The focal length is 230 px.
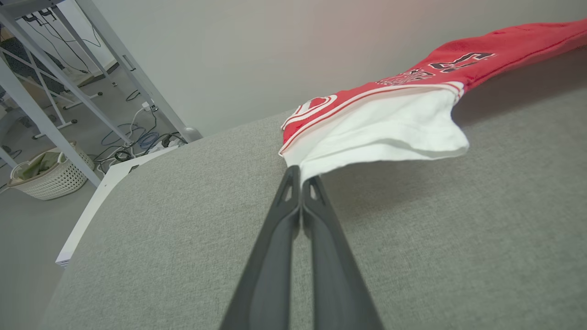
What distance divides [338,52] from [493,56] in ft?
1.20

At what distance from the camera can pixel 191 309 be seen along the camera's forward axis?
0.554 feet

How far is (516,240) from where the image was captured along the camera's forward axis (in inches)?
5.48

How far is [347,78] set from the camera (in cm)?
54.6

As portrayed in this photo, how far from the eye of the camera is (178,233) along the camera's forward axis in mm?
223

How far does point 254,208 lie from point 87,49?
2.74 metres

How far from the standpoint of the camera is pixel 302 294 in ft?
0.51

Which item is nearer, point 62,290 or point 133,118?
point 62,290

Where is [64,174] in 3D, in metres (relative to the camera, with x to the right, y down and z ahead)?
(-1.015, 0.081, 0.952)

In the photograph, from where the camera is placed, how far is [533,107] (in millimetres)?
206

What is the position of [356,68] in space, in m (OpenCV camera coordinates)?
(0.150, -0.211, 0.529)

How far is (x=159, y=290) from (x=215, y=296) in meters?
0.06

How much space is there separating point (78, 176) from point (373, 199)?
1351 millimetres

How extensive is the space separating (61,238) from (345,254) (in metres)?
1.25

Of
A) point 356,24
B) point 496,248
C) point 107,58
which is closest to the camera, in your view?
point 496,248

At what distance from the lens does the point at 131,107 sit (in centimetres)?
158.7

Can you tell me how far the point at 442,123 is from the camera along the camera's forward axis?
136 mm

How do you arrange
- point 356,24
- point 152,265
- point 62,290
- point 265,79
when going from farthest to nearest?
1. point 265,79
2. point 356,24
3. point 62,290
4. point 152,265

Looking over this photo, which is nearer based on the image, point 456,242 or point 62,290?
point 456,242

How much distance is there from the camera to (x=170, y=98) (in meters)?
0.56

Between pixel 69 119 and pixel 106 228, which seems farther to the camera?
pixel 69 119

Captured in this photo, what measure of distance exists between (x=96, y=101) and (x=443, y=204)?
259.5 centimetres

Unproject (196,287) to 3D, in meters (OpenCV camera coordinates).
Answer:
(-0.078, 0.107, 0.179)
